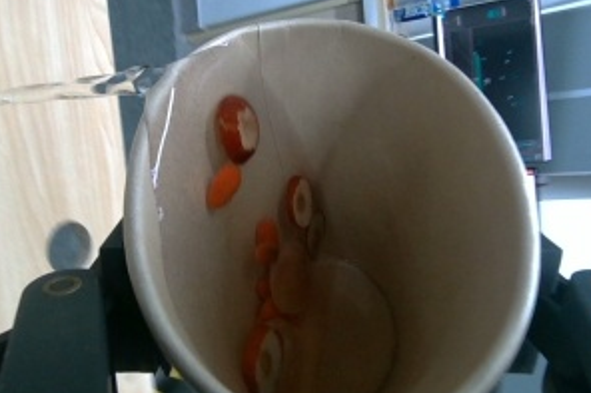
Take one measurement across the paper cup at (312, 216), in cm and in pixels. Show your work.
Real span ≈ 7.3 cm
Edge pixels: (126, 216), (532, 216)
Span in the image = 532 − 126 = 406 px
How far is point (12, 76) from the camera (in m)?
0.361
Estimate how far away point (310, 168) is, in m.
0.138
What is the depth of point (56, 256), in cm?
38.8
